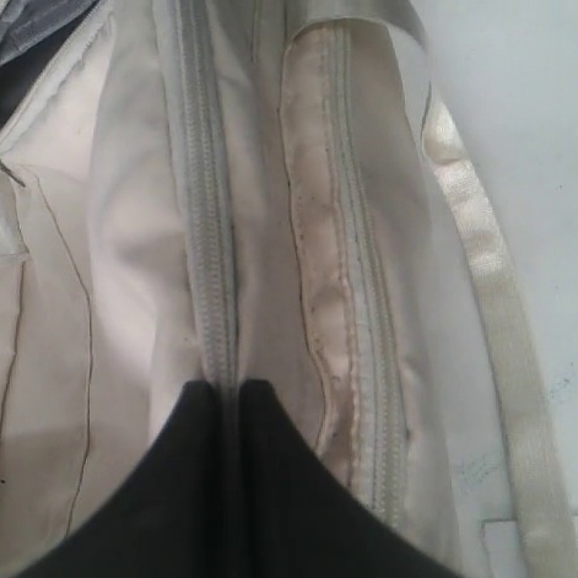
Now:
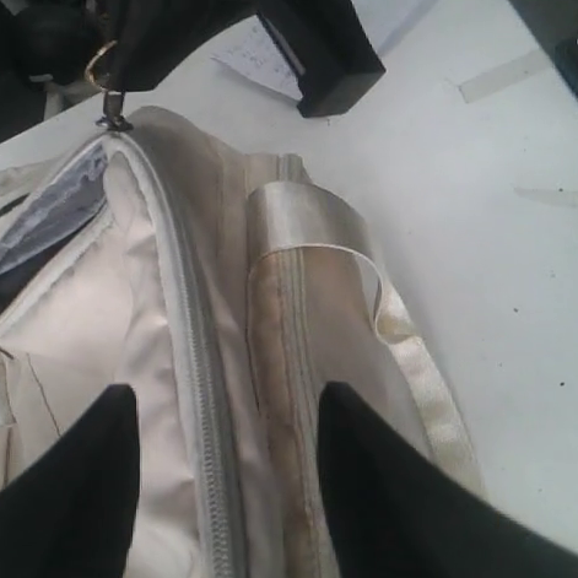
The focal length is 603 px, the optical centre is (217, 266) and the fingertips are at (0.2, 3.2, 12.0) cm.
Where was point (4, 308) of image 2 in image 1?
[10, 115]
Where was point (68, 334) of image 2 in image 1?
[79, 144]
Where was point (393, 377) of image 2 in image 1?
[437, 207]
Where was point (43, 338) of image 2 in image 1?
[53, 149]
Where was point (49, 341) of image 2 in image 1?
[60, 153]
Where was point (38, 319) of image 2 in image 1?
[47, 128]
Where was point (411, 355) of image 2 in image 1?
[458, 181]
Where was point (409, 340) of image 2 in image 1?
[457, 165]
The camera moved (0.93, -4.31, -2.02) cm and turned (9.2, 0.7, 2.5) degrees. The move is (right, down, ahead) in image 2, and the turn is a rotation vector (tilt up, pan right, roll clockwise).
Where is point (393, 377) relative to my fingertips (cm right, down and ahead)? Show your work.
Match in image 1: (437, 207)
Lens distortion: small
With the camera's turn undone = (437, 207) rotated by (-9.2, -0.7, -2.5) degrees = (427, 295)
Shift in y = 295 − 377 = -82 px
Pixels from centre = 295 − 266 = 29 px
Depth = (focal length × move down − pixels from centre × move ahead) ÷ shift = (603 × (-4.31) − 29 × (-2.02)) ÷ (-82) = (-2598.93 − (-58.58)) ÷ (-82) = -2540.35 ÷ (-82) = 31.0 cm
Right of the camera = (x − centre x) × depth ÷ focal length = (393 − 217) × 31.0 ÷ 603 = 9.0 cm
Down from the camera = (y − centre y) × depth ÷ focal length = (377 − 266) × 31.0 ÷ 603 = 5.7 cm
Offset = (right, down, depth) − fingertips = (9.0, 5.7, 31.0) − (0.2, 3.2, 12.0) = (8.8, 2.5, 19.0) cm
Between the fingers? no
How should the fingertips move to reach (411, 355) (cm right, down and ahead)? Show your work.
Match in image 1: (458, 181)
Lens distortion: small
With the camera's turn undone = (458, 181) rotated by (-9.2, -0.7, -2.5) degrees = (445, 268)
Shift in y = 268 − 355 = -87 px
Pixels from centre = 268 − 266 = 2 px
Depth = (focal length × move down − pixels from centre × move ahead) ÷ shift = (603 × (-4.31) − 2 × (-2.02)) ÷ (-87) = (-2598.93 − (-4.04)) ÷ (-87) = -2594.89 ÷ (-87) = 29.8 cm
Right of the camera = (x − centre x) × depth ÷ focal length = (411 − 217) × 29.8 ÷ 603 = 9.6 cm
Down from the camera = (y − centre y) × depth ÷ focal length = (355 − 266) × 29.8 ÷ 603 = 4.4 cm
Offset = (right, down, depth) − fingertips = (9.6, 4.4, 29.8) − (0.2, 3.2, 12.0) = (9.4, 1.2, 17.8) cm
Between the fingers? no
